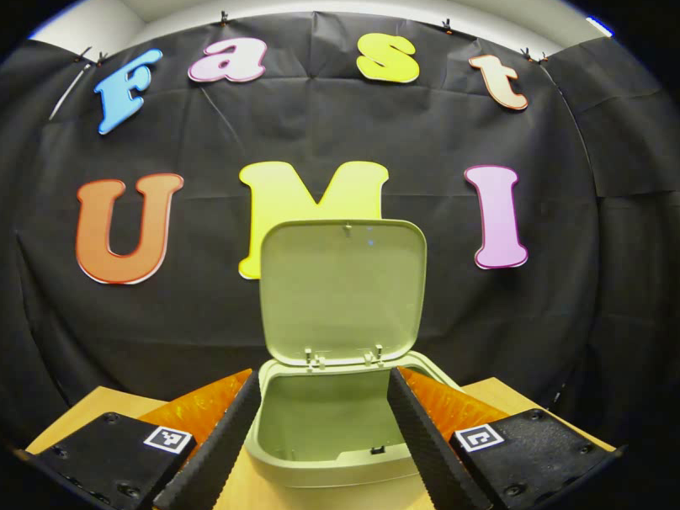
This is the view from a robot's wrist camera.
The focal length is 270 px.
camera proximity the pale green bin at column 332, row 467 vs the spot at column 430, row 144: the pale green bin at column 332, row 467
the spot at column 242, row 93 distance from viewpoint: 53.1 cm
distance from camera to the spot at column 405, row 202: 61.3 cm
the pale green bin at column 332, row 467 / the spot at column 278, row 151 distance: 61.8 cm
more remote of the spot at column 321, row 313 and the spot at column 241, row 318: the spot at column 241, row 318
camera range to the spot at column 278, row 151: 55.4 cm
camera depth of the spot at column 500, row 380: 58.7 cm
